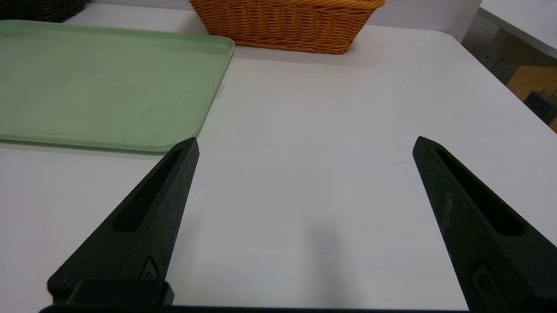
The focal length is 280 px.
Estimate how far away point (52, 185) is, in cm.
22.7
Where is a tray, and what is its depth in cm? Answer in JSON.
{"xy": [111, 88], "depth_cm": 33.3}
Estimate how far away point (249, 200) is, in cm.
22.8
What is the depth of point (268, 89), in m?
0.357
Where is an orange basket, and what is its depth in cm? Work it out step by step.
Position in the image: (300, 25)
Opposite edges: (205, 26), (362, 26)
Size in pixels = 362 - 205 = 157 px
Actual size ≈ 23.6 cm
Depth = focal length · actual size / size in pixels = 280 · 23.6 / 157 = 42.1 cm
